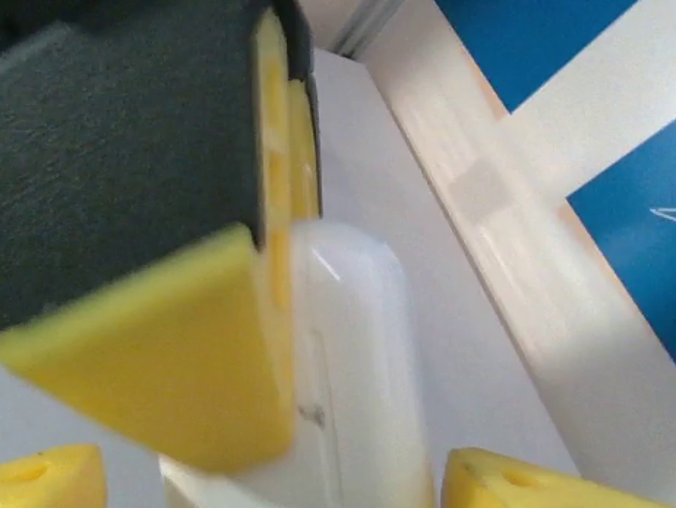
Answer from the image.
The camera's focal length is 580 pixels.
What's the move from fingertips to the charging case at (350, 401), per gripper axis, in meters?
0.011 m to the right, 0.018 m up, 0.003 m back
